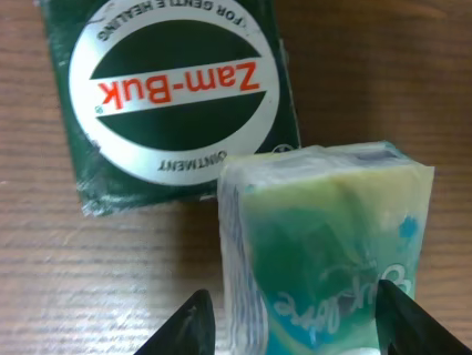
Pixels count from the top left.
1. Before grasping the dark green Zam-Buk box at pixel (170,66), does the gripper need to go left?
Yes
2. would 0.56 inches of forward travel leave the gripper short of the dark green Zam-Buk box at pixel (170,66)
Yes
